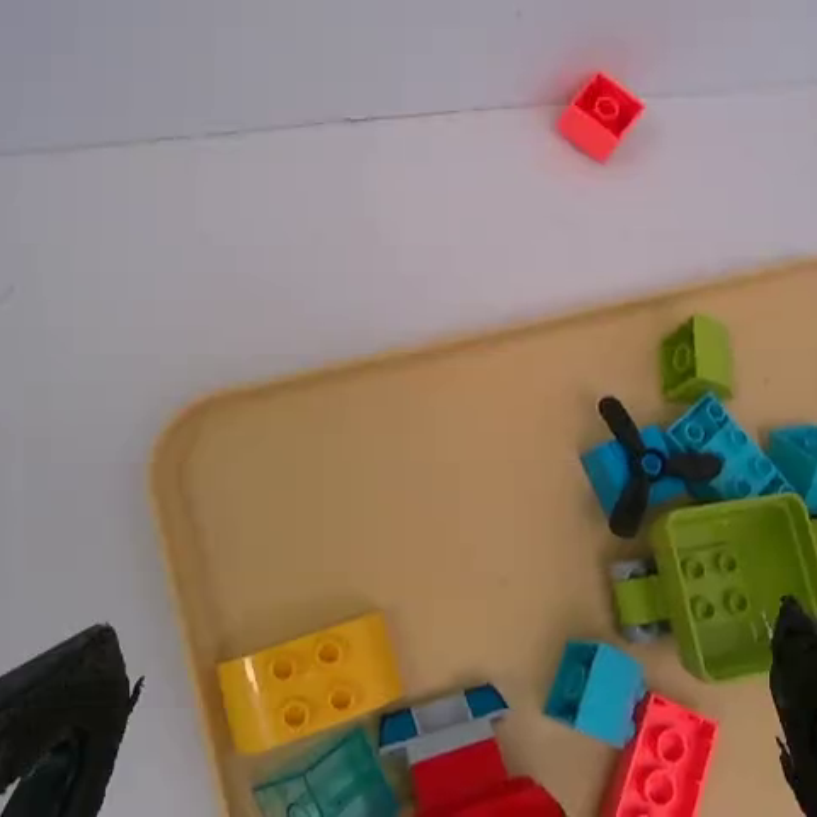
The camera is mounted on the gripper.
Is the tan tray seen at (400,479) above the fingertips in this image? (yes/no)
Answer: Yes
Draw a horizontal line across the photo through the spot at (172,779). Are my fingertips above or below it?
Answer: Above
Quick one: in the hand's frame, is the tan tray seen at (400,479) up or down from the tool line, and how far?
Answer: 3.0 in down
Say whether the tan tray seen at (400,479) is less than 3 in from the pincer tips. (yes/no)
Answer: No
